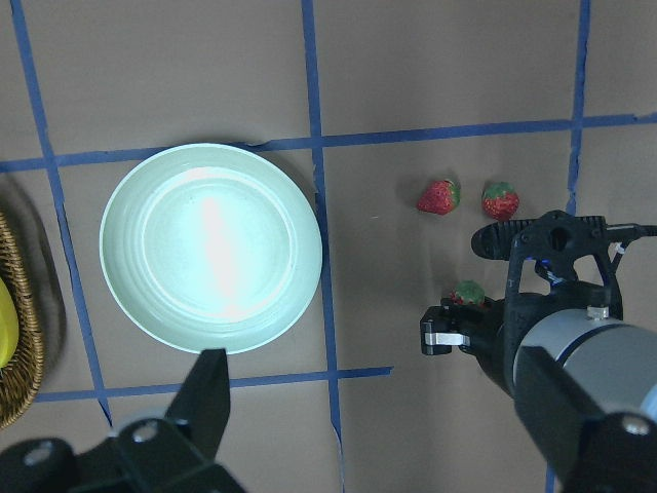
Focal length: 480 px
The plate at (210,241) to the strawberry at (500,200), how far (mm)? 265 millimeters
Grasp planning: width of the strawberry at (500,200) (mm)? 31 millimeters
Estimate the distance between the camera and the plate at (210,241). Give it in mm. 445 millimeters
